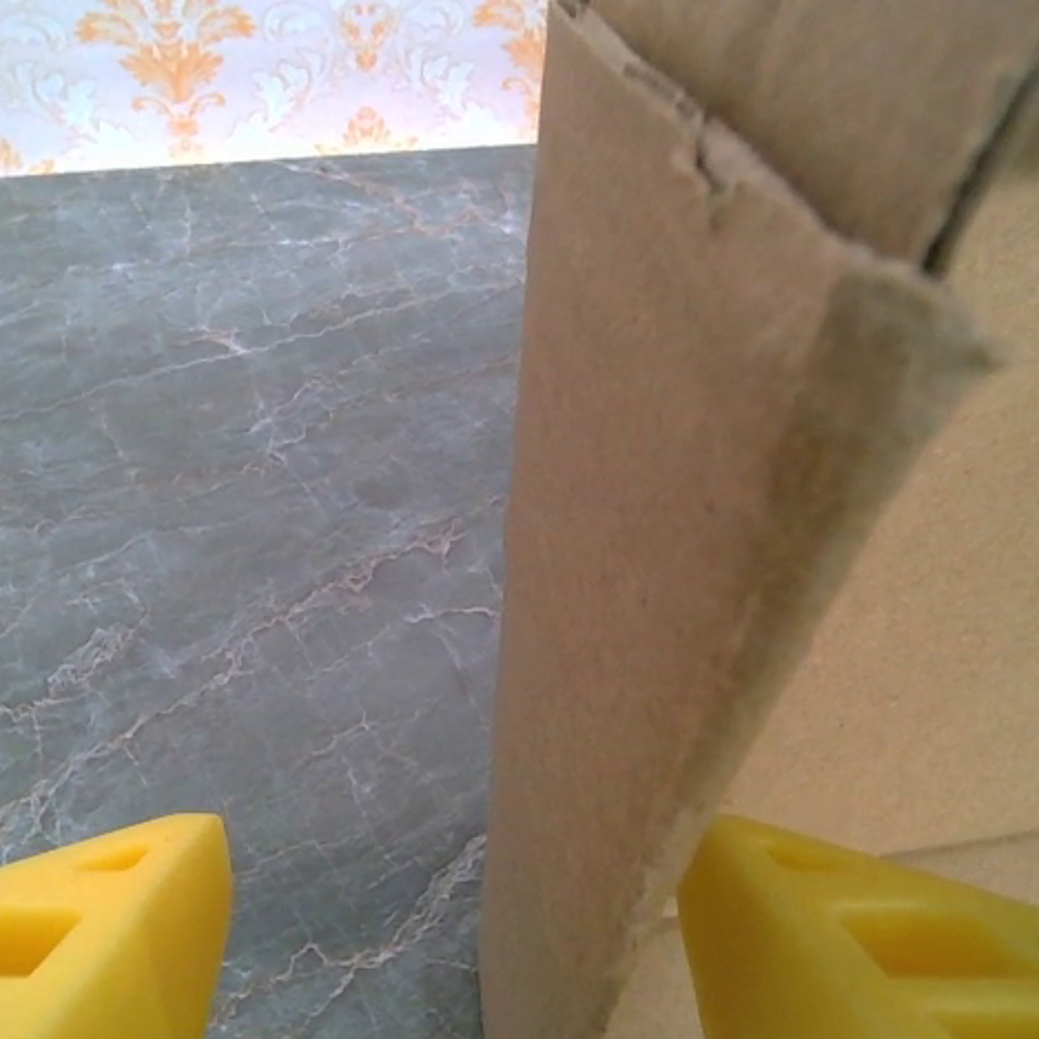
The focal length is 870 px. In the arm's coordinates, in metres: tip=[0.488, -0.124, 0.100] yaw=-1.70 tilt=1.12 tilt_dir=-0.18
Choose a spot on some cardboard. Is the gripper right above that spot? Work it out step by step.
Cardboard: pixel (747, 348)
Spot straight below the gripper: (417, 1005)
Offset right in the picture ≈ 0.009 m
Offset up in the picture ≈ 0.002 m
Picture right, in the arm's axes = (cos(yaw), sin(yaw)) = (cos(-1.70), sin(-1.70)) = (-0.129, -0.992)
Picture up, in the arm's axes = (-sin(yaw), cos(yaw)) = (0.992, -0.129)
Move = offset right × picture right + offset up × picture up = 0.009 × (-0.129, -0.992) + 0.002 × (0.992, -0.129) = (0.001, -0.009) m
New position = tip + move = (0.488, -0.124) + (0.001, -0.009) = (0.489, -0.133) m
Distance to move = √(0.001² + (-0.009)²) = 0.009 m
Lined up (within 0.02 m)? 0.009 < 0.02, so yes
